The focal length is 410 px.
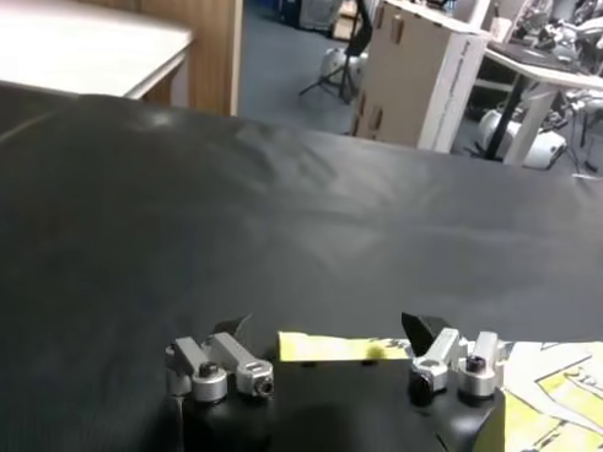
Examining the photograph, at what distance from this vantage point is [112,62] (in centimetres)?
66.9

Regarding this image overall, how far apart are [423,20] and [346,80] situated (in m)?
2.409

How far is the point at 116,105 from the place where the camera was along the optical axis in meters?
0.489

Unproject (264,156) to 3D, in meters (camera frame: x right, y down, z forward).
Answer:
(-0.040, -0.076, 0.442)

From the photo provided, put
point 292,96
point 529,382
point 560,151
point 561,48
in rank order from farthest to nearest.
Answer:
point 292,96, point 560,151, point 561,48, point 529,382

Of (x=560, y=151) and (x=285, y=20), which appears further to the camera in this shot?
(x=285, y=20)

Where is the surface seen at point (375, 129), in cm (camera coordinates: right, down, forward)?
(28.2, -36.8, 153.3)

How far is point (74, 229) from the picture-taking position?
297 mm

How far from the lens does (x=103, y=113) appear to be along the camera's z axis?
46.5 centimetres

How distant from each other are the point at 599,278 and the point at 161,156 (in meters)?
0.429

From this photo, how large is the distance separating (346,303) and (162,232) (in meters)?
0.149

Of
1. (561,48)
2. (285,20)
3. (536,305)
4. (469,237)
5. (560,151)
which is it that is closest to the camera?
(536,305)

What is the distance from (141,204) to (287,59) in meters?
4.216

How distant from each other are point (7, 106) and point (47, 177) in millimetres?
168

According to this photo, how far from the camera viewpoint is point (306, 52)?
4590 millimetres

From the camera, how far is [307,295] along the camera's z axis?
281mm

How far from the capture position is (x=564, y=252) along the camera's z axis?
38.2 centimetres

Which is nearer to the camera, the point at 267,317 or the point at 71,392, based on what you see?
the point at 71,392

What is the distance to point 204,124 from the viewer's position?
19.10 inches

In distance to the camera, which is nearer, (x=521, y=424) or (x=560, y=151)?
(x=521, y=424)

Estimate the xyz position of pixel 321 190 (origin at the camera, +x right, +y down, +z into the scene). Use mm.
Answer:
(20, -35, 401)

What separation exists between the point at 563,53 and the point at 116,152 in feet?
8.923

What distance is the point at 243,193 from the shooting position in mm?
374
